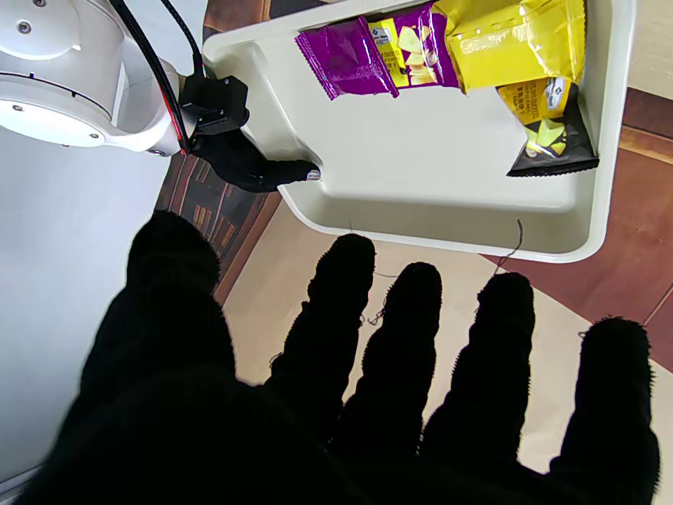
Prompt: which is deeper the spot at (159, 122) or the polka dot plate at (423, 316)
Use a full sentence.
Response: I don't see a polka dot plate.

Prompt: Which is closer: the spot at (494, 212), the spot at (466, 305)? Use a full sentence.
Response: Between the spot at (466, 305) and the spot at (494, 212), the nearer to the camera turns out to be the spot at (494, 212).

